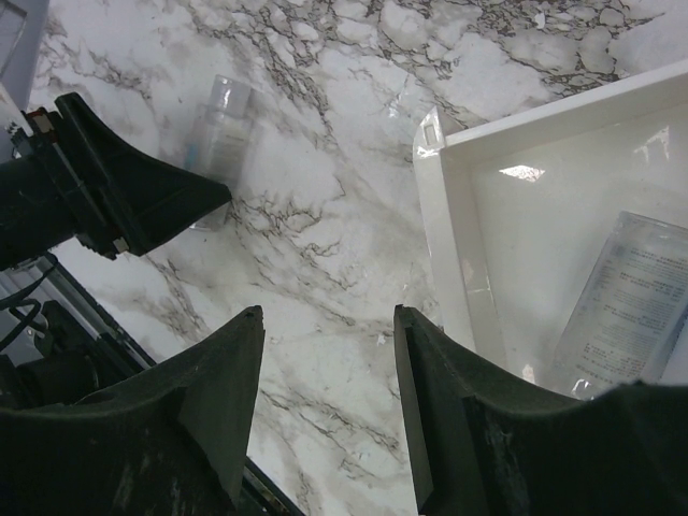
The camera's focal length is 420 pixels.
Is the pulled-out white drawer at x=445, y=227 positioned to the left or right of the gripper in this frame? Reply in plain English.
For the pulled-out white drawer at x=445, y=227, it's right.
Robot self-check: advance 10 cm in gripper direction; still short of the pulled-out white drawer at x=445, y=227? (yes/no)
No.
